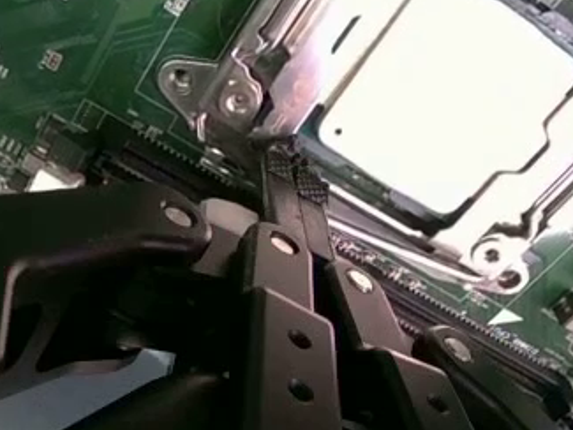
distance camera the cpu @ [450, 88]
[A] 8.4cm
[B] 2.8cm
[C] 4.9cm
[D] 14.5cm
D
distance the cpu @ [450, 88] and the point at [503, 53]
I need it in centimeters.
1.2cm
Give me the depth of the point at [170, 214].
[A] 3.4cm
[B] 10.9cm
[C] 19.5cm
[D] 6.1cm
B
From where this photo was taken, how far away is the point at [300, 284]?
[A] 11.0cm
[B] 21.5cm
A
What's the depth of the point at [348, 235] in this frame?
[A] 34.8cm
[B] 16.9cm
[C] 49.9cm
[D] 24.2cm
B
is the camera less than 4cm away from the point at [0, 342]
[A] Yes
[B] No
B
